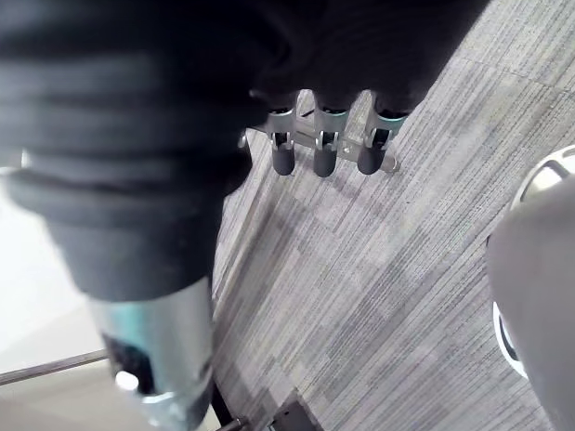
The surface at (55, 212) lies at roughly 5.2 cm from the camera.
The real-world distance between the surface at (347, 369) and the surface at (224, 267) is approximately 51.9 cm.
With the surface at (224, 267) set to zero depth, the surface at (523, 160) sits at -51.2 cm.
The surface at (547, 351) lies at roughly 13.3 cm from the camera.
